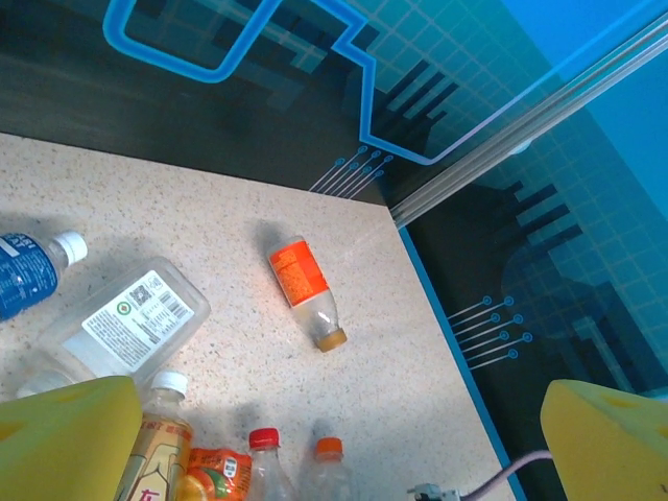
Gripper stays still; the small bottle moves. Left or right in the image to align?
Right.
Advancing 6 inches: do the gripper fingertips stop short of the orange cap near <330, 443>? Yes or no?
Yes.
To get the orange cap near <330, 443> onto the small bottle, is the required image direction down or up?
Up.
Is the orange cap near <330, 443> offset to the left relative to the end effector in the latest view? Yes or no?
Yes.
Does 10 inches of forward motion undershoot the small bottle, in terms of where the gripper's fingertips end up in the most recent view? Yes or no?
Yes.
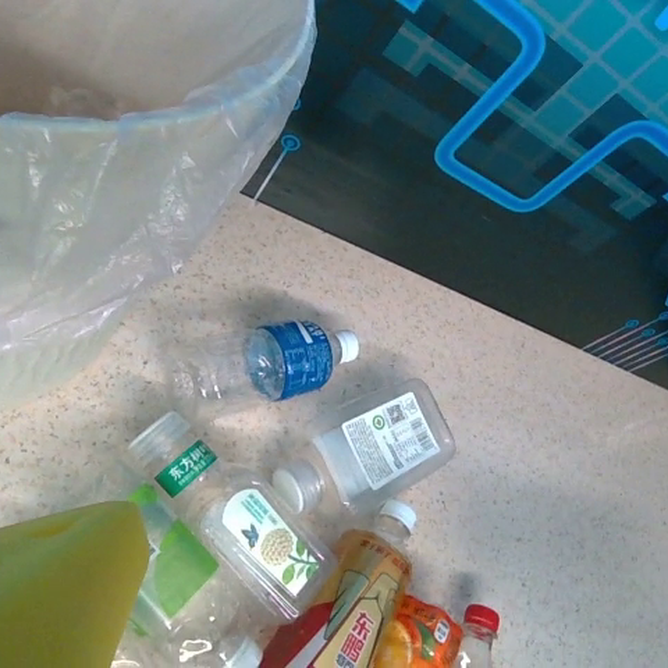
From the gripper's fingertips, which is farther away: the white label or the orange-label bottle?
The white label.
